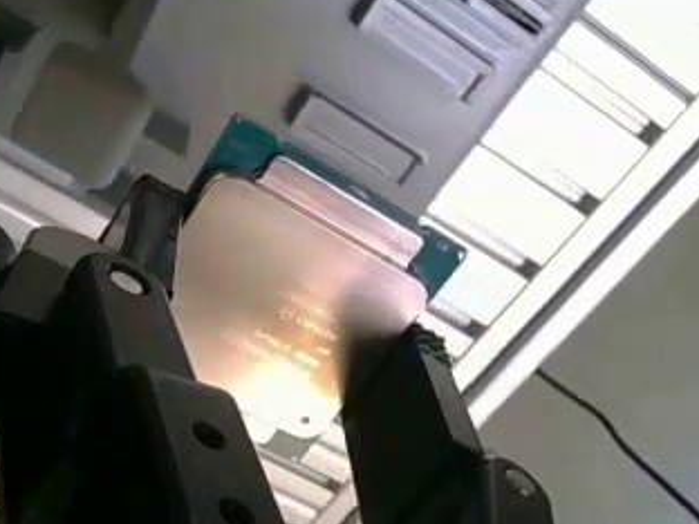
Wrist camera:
Of the cpu at column 290, row 316 and the point at column 173, row 451, the camera is closer to the point at column 173, row 451.
The estimated depth of the point at column 189, row 216 from the camera is 13.3 centimetres.
Of the point at column 659, row 339 and the point at column 370, row 204, the shallower in depth is the point at column 370, row 204.
Relative to the camera, the point at column 641, row 296 sits at a depth of 142.9 centimetres.
The point at column 207, row 352 is at a depth of 14.1 centimetres.
